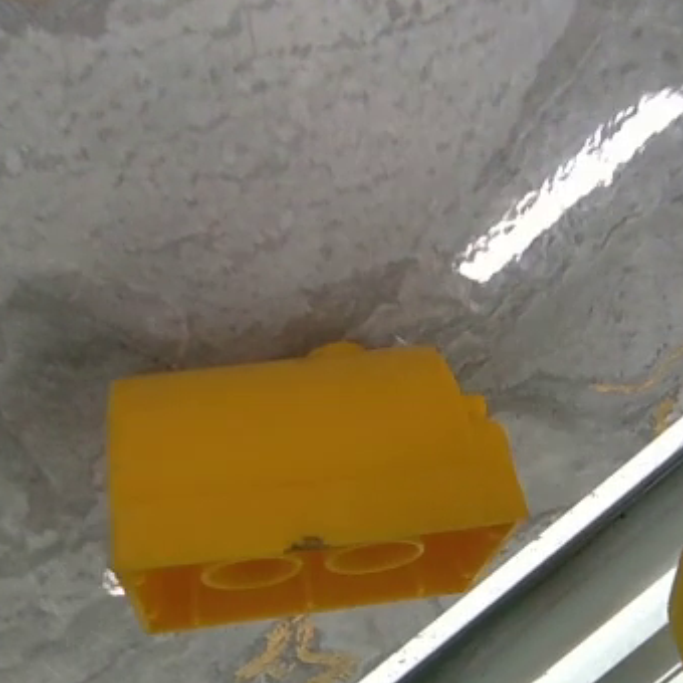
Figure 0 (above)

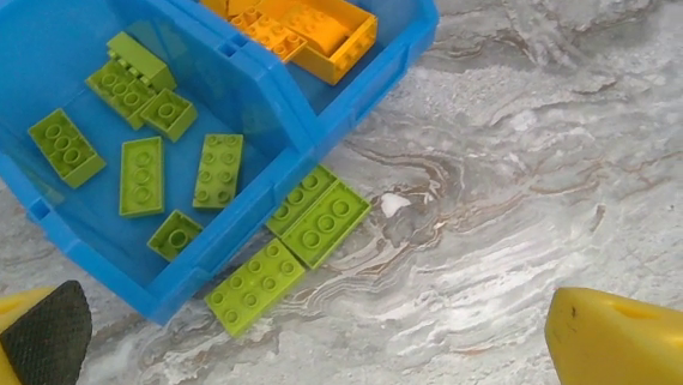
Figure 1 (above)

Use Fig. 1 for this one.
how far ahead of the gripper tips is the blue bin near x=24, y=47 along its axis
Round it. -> 11 inches
